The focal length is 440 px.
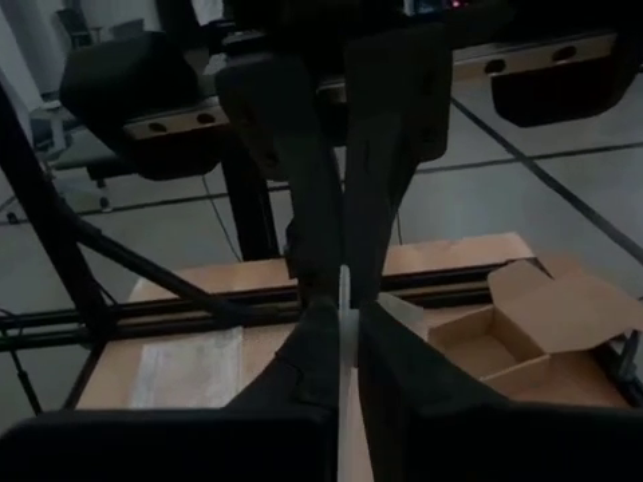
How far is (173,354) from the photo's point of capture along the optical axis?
663mm

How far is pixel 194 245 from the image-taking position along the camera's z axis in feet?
7.293

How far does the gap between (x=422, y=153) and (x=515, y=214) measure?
7.260 feet

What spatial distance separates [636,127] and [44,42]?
4.784 m

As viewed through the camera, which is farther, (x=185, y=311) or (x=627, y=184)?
(x=627, y=184)

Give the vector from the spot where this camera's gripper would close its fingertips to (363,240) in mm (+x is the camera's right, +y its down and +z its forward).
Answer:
(7, -19, 13)

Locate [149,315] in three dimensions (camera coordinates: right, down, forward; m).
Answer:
(-0.295, 0.127, 0.729)

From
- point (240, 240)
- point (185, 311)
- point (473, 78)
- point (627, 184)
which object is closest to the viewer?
point (473, 78)

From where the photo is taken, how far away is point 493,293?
62.0 cm

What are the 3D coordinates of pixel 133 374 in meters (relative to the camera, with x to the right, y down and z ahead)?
(-0.283, 0.200, 0.635)

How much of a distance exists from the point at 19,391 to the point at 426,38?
74.11 inches

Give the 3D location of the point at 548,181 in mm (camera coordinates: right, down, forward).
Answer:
(1227, -323, 2415)

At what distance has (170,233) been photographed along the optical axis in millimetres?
2356

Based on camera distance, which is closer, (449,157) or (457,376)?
(457,376)

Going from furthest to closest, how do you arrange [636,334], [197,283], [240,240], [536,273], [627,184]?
1. [627,184]
2. [240,240]
3. [197,283]
4. [536,273]
5. [636,334]

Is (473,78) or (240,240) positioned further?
(240,240)

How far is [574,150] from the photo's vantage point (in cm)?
269.0

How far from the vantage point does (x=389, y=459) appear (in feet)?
0.229

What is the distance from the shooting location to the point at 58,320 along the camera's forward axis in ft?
2.386

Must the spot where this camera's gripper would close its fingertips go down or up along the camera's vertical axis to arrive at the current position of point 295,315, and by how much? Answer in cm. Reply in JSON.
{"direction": "down", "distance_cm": 9.9}

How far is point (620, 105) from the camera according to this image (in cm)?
322.6

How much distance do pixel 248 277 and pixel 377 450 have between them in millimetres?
739

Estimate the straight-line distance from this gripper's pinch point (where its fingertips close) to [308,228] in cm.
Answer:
2.9

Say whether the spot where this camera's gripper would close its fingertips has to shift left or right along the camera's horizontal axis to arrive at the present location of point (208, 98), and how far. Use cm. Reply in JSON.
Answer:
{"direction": "left", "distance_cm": 4.6}

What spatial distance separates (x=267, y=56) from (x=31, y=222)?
0.582m

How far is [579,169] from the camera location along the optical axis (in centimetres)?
249.5

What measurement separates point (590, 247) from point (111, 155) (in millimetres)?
1890
